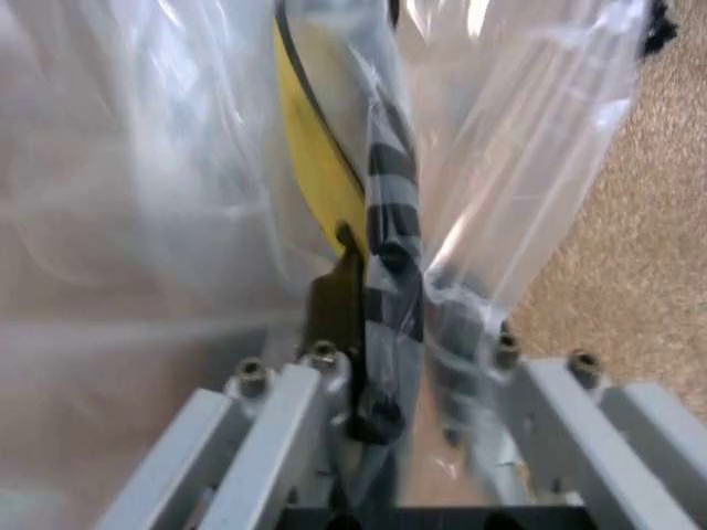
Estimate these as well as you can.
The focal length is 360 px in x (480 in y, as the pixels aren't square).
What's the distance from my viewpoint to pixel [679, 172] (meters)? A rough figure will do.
0.29 meters
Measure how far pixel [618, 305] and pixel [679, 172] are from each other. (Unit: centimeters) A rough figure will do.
10 centimeters
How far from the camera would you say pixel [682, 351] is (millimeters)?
261 millimeters
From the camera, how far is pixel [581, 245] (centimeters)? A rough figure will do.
30 centimeters
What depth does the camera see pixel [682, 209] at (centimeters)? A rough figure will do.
29 centimeters
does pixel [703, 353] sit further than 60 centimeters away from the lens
no
